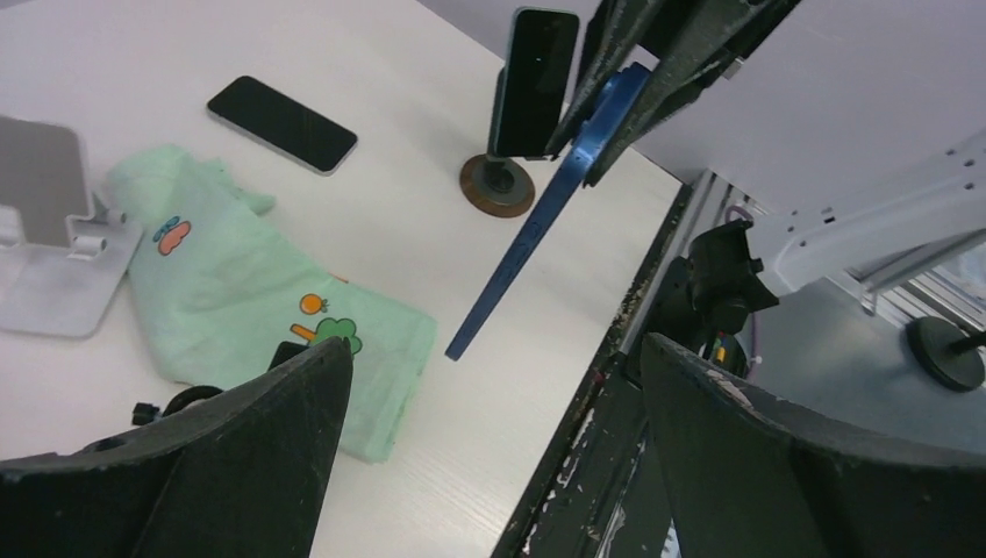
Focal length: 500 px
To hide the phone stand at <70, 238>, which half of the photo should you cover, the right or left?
left
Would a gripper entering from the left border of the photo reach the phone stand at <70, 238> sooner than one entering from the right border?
yes
